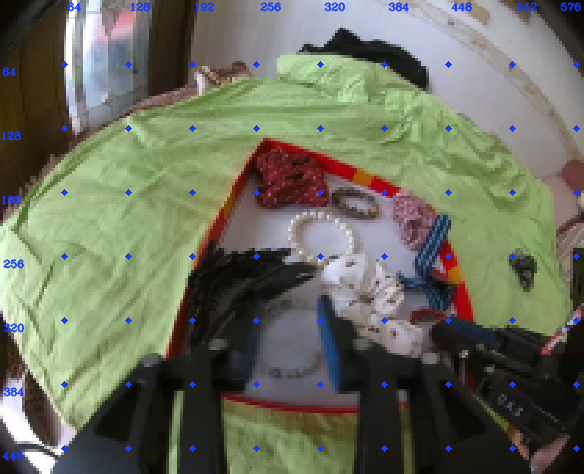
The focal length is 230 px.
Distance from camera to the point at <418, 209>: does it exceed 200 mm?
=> Yes
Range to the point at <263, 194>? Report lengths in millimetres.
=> The camera is 206 mm from the point at <263, 194>.
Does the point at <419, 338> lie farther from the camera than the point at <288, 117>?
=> No
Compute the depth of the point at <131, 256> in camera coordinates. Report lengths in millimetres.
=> Maybe 145 mm.
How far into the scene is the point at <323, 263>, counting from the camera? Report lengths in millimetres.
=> That's 184 mm.
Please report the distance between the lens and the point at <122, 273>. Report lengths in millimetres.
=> Estimated at 135 mm.
